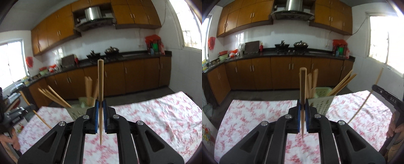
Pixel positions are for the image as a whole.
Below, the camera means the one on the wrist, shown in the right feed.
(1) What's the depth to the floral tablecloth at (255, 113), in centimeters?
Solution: 32.9 centimeters
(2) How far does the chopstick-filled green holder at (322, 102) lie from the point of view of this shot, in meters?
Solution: 0.300 meters
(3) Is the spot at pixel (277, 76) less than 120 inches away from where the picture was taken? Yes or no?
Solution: yes
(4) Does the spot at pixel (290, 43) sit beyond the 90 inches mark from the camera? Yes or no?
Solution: no
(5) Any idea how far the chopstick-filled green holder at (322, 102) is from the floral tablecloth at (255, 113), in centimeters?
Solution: 34.0 centimeters
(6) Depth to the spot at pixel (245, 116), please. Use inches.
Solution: 11.5 inches
